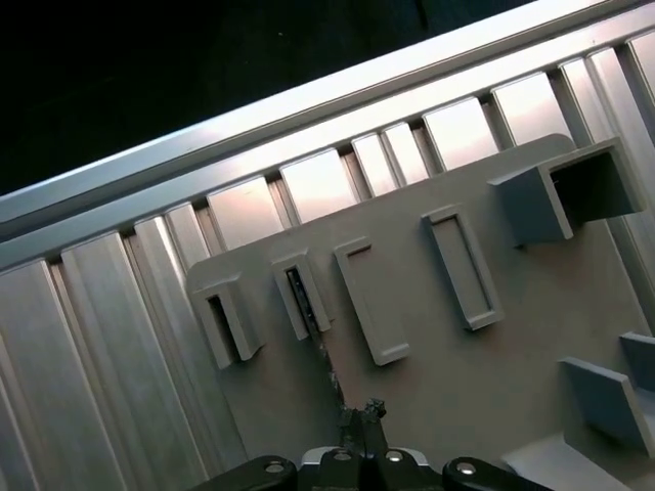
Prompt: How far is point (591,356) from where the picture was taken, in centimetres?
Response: Estimated at 20.1 centimetres.

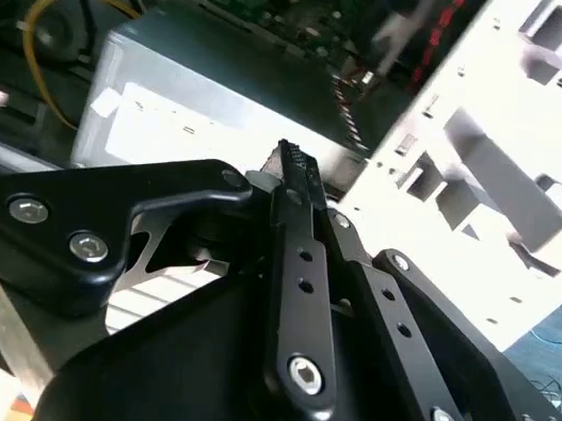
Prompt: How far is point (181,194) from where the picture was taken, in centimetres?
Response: Estimated at 10.0 centimetres.

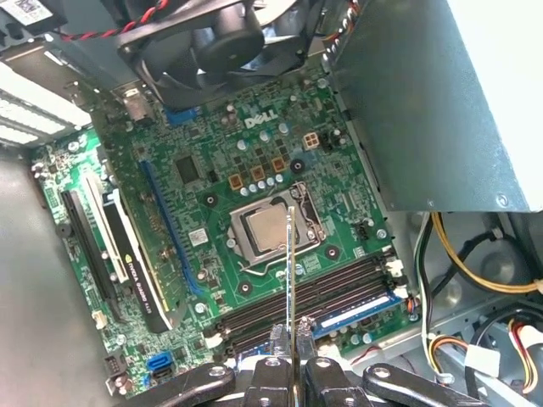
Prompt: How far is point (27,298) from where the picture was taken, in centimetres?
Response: Estimated at 21.3 centimetres.

